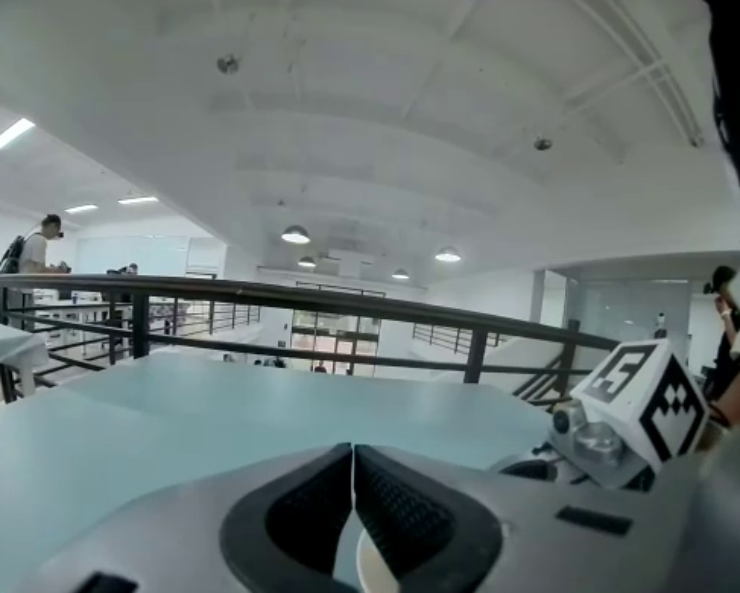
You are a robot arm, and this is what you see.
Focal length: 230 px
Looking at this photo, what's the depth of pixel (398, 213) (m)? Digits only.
5.047

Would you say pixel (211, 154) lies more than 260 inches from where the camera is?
nope

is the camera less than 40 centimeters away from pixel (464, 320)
nope

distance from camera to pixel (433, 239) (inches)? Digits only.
227.5

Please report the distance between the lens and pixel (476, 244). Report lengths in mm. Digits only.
5384

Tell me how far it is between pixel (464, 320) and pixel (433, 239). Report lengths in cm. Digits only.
528.1

